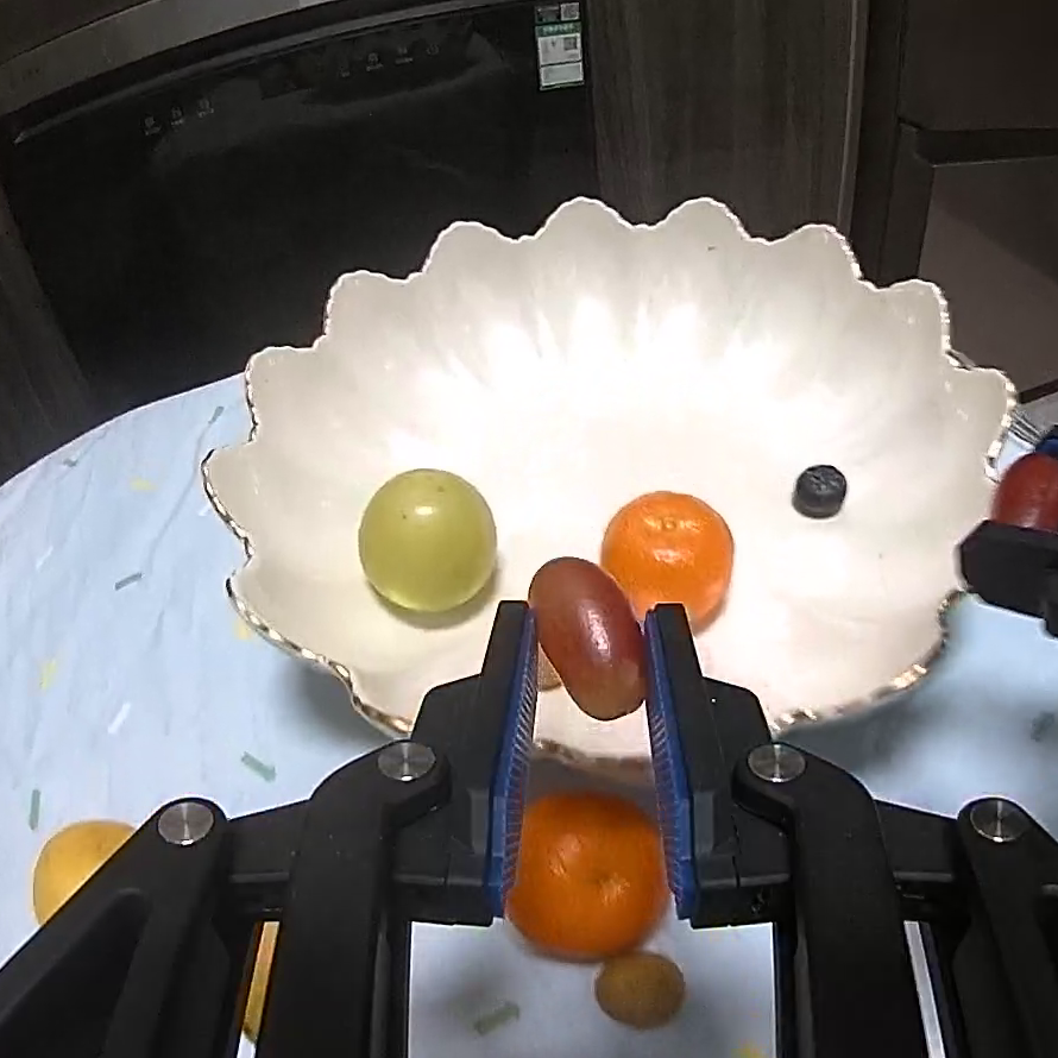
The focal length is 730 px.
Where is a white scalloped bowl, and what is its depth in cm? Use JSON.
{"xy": [587, 364], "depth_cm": 35.0}
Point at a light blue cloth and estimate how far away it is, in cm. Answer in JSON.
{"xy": [73, 663], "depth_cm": 23.7}
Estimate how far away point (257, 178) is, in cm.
60.4
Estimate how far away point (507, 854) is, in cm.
7.1
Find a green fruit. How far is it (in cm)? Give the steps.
Pixel: (429, 541)
Opposite edges: (427, 468), (427, 612)
Size in pixels = 612 − 468 = 144 px
Physical size ≈ 4.8 cm
Distance = focal length × physical size / size in pixels = 730 × 4.8 / 144 = 24.3 cm
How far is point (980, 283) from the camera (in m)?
0.83
